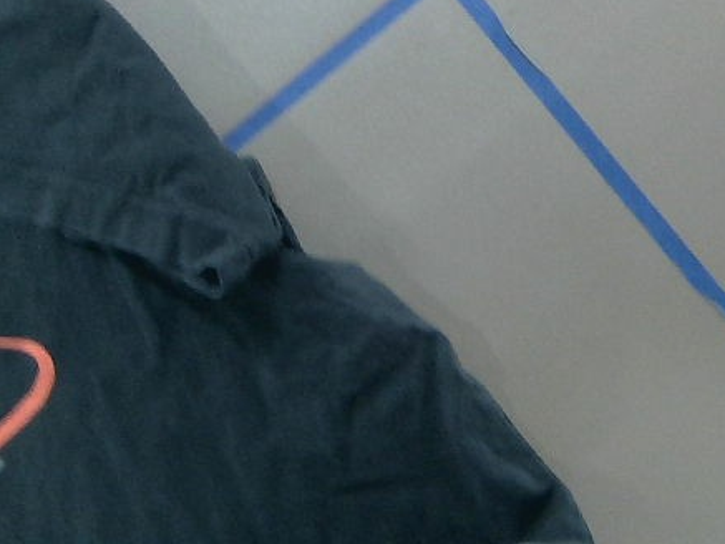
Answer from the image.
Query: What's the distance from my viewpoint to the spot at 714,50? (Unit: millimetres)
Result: 350 millimetres
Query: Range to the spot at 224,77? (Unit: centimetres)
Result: 38.4 centimetres
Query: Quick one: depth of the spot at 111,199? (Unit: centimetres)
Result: 36.5 centimetres
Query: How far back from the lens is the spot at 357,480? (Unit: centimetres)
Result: 35.9 centimetres
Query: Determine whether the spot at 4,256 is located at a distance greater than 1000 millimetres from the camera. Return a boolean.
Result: False
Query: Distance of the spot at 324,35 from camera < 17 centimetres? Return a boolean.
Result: False
